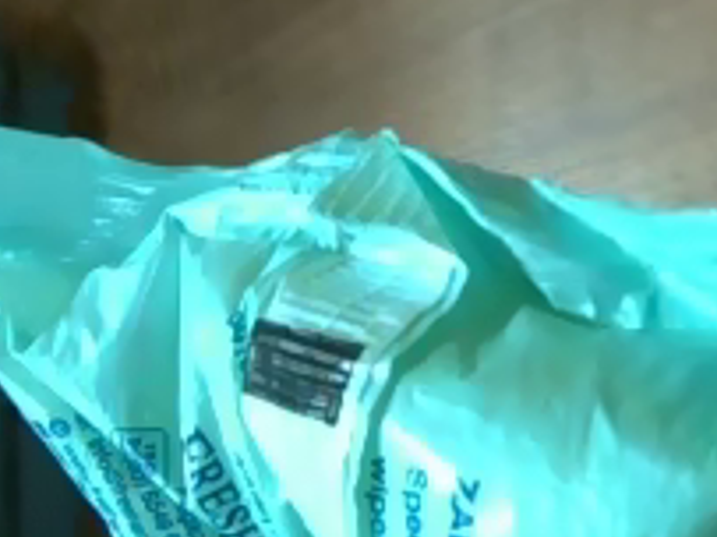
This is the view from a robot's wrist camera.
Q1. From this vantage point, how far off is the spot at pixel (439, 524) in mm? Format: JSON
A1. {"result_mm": 70}

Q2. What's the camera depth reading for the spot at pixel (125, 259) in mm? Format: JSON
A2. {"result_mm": 103}

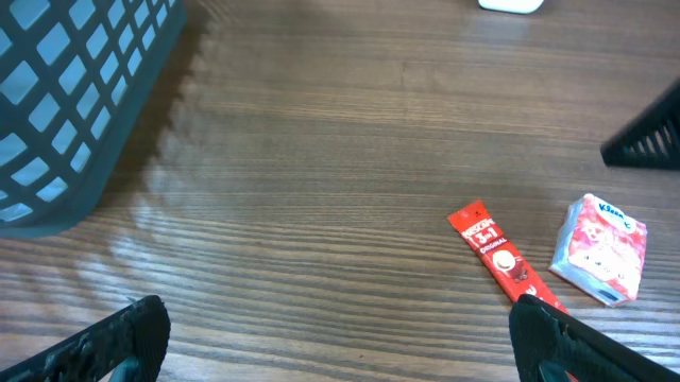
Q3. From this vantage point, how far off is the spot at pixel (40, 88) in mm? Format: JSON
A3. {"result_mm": 197}

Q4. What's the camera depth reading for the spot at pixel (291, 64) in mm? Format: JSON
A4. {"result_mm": 389}

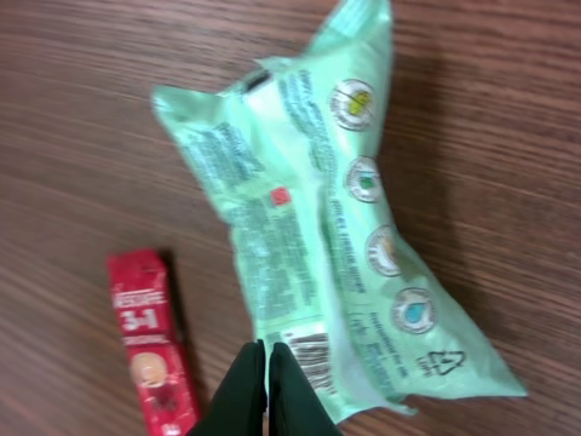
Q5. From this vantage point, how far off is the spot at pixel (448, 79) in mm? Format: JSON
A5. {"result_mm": 126}

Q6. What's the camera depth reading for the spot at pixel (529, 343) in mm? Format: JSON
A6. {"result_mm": 131}

